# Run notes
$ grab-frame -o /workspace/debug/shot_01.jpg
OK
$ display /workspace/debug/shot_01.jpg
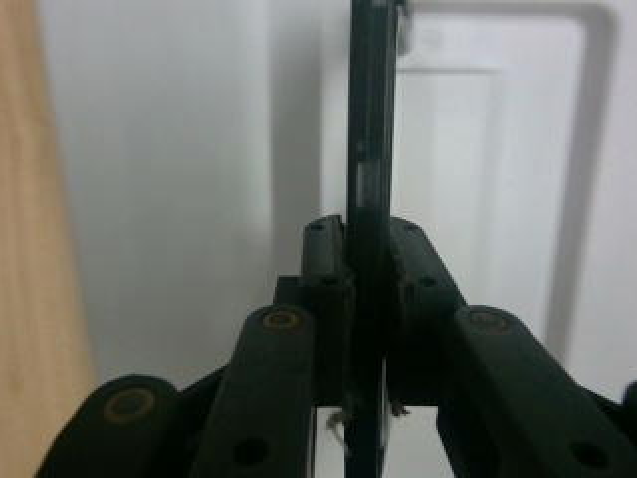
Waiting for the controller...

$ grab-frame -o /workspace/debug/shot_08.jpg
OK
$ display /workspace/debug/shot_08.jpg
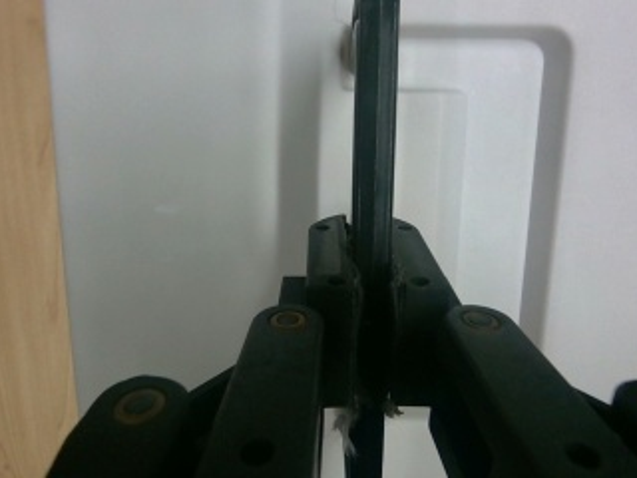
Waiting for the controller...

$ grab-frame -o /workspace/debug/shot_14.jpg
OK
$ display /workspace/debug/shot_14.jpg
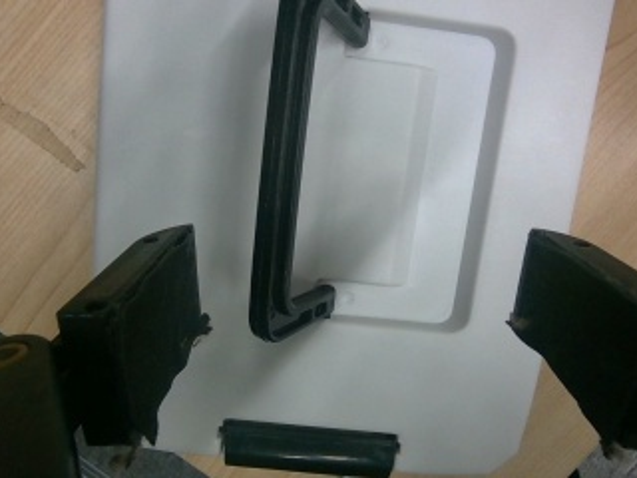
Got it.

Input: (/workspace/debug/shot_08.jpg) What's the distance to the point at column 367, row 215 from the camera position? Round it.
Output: about 9 cm
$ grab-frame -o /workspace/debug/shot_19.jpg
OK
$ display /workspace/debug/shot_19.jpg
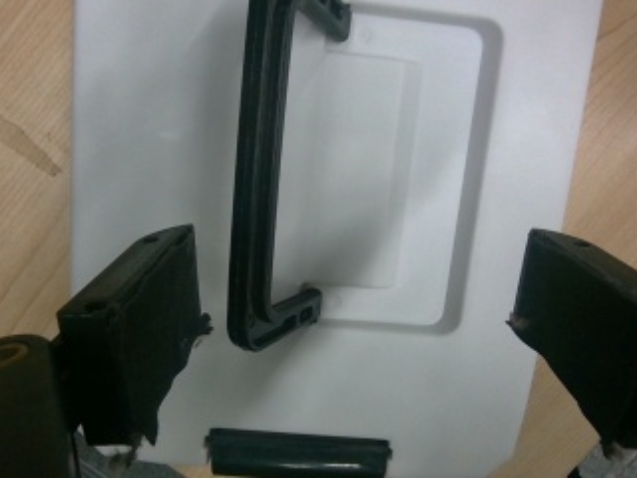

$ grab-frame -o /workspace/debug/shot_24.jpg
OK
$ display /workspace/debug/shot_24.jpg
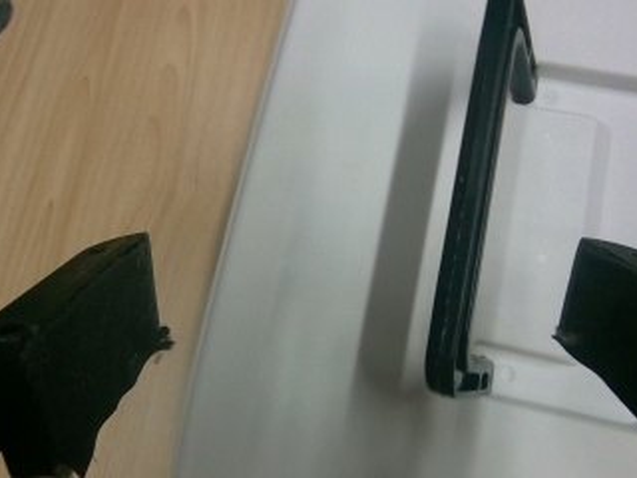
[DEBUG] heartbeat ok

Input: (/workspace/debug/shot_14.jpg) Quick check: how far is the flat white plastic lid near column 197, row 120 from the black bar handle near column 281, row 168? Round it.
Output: about 6 cm
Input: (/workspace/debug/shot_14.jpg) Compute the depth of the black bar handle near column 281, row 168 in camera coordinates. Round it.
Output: about 11 cm
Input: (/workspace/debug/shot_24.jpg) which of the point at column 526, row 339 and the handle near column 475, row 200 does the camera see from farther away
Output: the point at column 526, row 339
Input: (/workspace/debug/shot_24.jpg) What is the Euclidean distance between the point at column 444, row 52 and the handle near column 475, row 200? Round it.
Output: about 8 cm
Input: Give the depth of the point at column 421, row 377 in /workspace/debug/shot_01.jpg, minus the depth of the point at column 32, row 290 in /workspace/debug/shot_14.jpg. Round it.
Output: -11 cm
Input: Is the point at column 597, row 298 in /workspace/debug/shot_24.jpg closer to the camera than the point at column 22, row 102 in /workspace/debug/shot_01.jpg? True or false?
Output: true
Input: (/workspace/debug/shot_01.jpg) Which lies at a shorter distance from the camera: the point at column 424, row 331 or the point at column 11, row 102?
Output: the point at column 424, row 331
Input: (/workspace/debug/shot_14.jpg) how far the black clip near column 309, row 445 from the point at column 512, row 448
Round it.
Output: about 8 cm
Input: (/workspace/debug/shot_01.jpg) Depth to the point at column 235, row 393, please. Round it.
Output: about 6 cm
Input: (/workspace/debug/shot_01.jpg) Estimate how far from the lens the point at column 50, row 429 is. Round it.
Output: about 29 cm
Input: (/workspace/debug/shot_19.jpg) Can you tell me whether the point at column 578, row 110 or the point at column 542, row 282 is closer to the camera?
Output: the point at column 542, row 282
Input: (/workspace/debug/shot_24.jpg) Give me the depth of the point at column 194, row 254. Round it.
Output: about 29 cm
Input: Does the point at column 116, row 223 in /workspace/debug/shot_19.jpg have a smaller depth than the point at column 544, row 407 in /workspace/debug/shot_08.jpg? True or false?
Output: false
